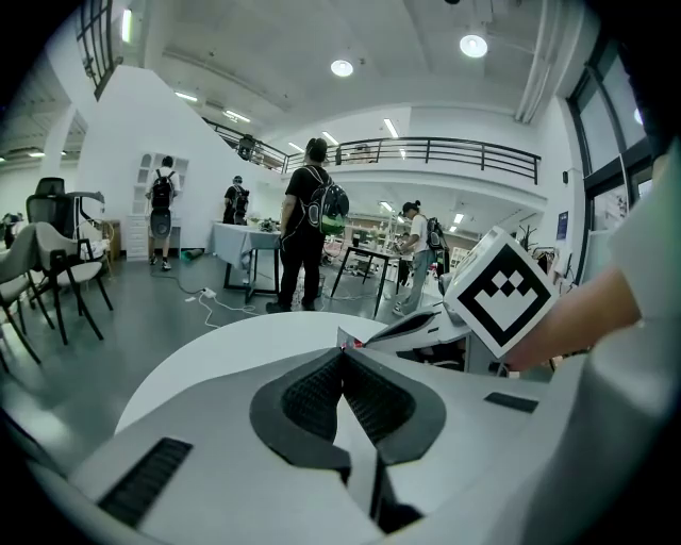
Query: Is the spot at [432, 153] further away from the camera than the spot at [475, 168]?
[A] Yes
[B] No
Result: [A] Yes
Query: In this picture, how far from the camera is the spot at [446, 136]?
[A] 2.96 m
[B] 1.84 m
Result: [A] 2.96 m
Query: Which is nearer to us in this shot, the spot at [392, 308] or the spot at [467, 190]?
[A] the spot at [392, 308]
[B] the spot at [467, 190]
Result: [A] the spot at [392, 308]
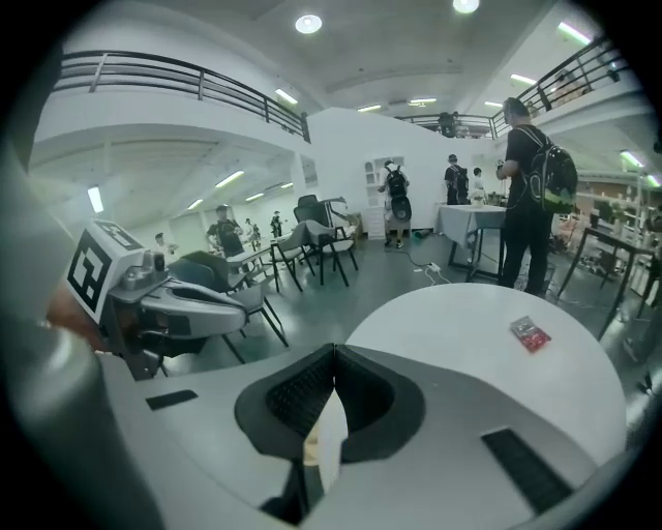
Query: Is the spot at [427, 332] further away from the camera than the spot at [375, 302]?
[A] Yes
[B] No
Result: [B] No
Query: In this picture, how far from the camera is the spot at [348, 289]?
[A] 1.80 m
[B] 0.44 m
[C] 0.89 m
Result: [A] 1.80 m
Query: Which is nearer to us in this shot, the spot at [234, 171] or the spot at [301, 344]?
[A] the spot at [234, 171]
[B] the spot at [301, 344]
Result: [B] the spot at [301, 344]
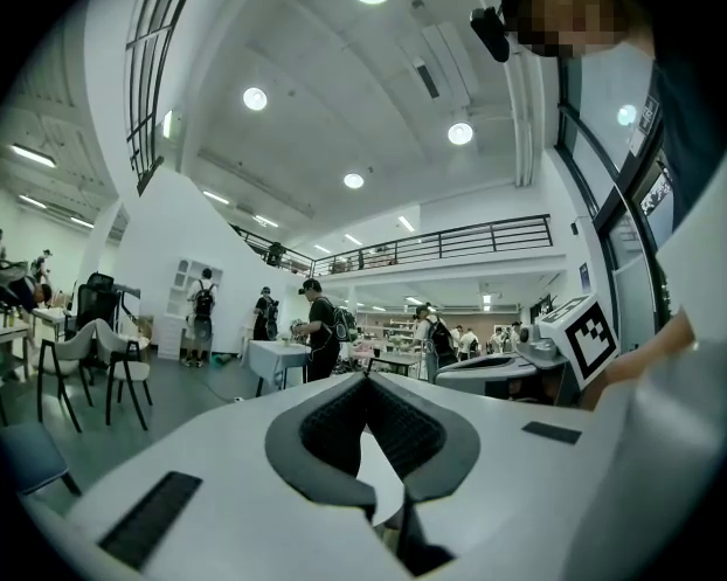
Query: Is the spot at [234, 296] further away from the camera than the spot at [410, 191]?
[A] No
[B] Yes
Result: [A] No
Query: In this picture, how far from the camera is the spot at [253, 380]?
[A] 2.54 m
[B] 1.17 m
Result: [A] 2.54 m
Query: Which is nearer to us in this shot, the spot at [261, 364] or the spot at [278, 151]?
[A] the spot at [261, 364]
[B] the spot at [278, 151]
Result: [A] the spot at [261, 364]
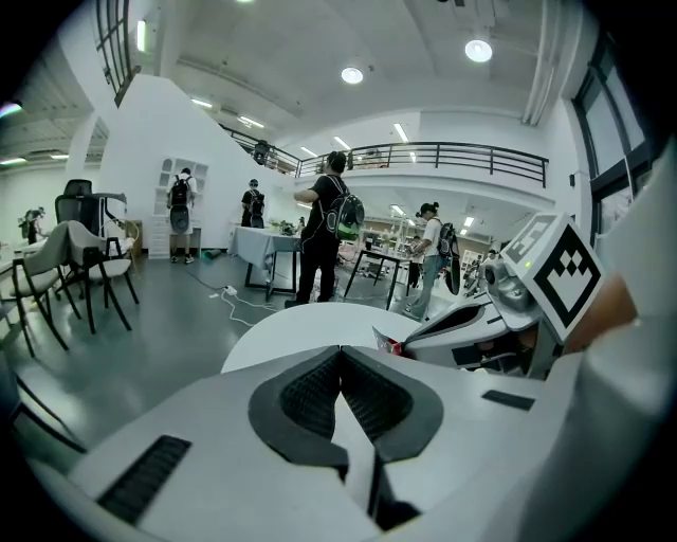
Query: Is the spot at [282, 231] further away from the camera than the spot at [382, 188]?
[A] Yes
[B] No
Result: [B] No
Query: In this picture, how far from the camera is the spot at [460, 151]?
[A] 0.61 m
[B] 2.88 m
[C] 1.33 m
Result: [B] 2.88 m
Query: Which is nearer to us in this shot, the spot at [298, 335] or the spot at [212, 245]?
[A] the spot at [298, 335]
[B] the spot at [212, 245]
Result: [A] the spot at [298, 335]
